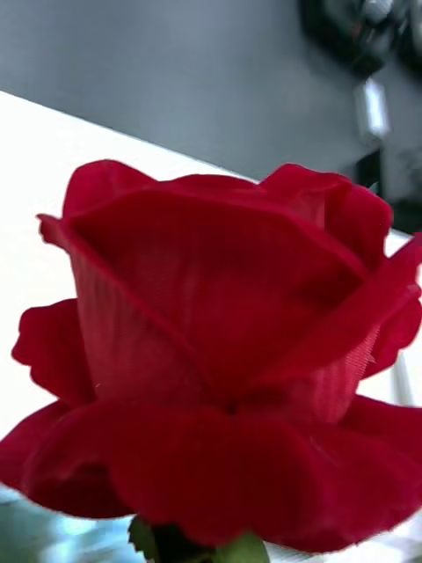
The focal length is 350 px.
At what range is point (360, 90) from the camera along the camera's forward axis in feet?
7.994

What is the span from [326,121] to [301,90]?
249 mm

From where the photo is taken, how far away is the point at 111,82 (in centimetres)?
130.9

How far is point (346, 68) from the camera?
239.7cm

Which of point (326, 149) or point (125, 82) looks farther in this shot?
point (326, 149)

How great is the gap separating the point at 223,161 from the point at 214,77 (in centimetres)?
43.8

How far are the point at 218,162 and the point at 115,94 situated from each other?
1.640 ft

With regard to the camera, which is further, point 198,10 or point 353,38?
point 353,38

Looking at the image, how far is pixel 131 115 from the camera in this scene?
1333 millimetres

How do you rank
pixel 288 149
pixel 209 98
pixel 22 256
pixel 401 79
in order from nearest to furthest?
pixel 22 256, pixel 209 98, pixel 288 149, pixel 401 79

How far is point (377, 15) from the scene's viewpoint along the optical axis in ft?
7.400

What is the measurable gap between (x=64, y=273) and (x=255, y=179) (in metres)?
1.448

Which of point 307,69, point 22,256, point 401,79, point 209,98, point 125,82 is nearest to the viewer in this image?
point 22,256

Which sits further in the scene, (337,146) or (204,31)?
(337,146)

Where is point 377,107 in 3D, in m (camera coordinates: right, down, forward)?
(1.194, -1.235, 2.421)

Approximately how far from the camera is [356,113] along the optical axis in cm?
239.9

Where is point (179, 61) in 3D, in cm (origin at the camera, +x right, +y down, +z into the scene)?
(-13.2, -99.2, 153.4)

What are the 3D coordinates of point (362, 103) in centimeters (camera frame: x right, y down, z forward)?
(107.6, -125.2, 239.4)

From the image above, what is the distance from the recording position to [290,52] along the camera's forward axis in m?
2.072

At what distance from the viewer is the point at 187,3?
1639 millimetres

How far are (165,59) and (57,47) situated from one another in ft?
1.529

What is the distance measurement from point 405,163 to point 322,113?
2.249 ft

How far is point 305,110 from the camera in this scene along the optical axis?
2.039 meters
